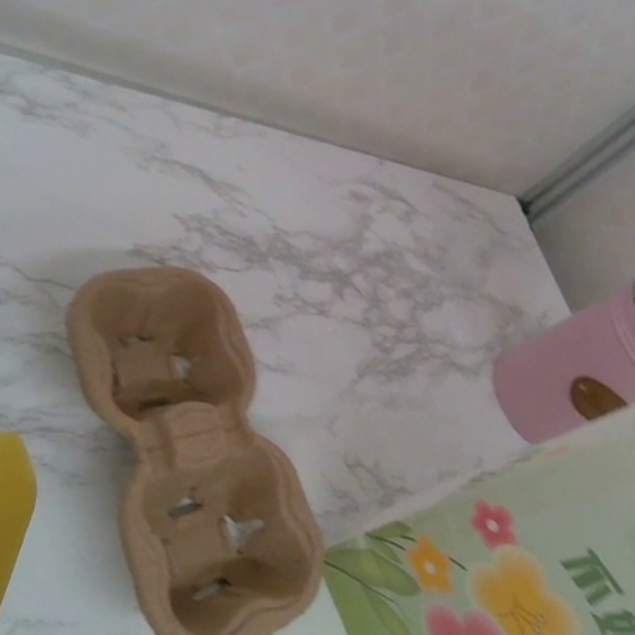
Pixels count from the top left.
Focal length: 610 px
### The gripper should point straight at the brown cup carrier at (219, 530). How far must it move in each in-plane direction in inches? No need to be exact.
Left 3 inches, then down 9 inches

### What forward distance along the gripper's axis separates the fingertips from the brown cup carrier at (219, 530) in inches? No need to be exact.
Approximately 7 inches

